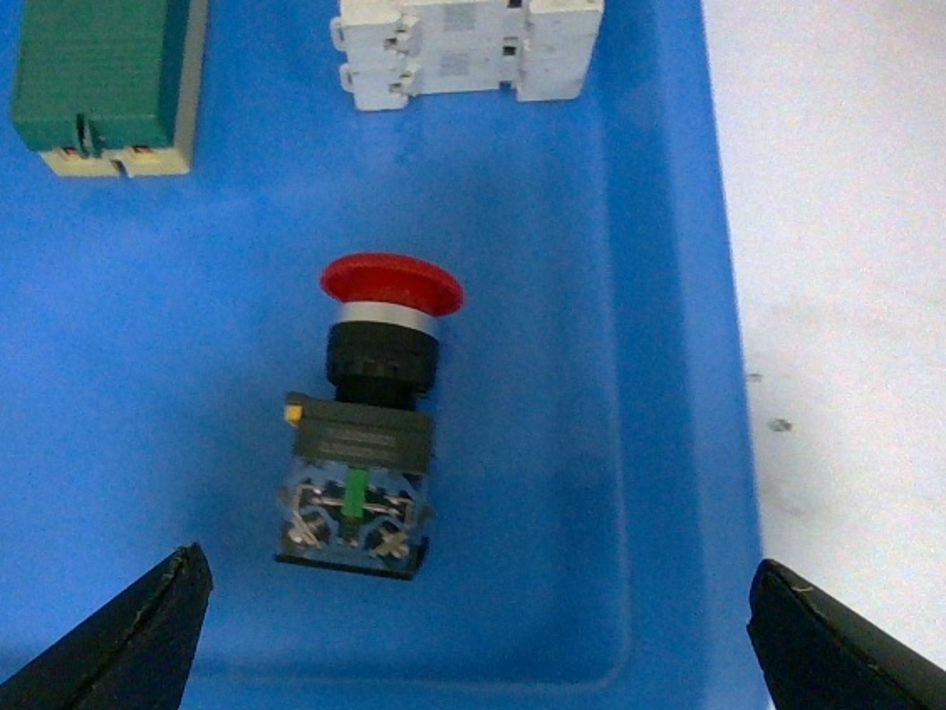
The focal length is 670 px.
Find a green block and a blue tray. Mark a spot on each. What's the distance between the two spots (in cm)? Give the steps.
Green block: at (98, 76), depth ≈ 18.8 cm
Blue tray: at (94, 343), depth ≈ 19.9 cm
Gap across the image ≈ 7.5 cm
Depth gap = 19.9 − 18.8 = 1.1 cm
Total distance = √(gap across the image² + depth gap²) = √(7.5² + 1.1²) = 7.6 cm
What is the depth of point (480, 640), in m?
0.17
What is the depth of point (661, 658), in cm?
15.5
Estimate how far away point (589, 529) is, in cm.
17.9
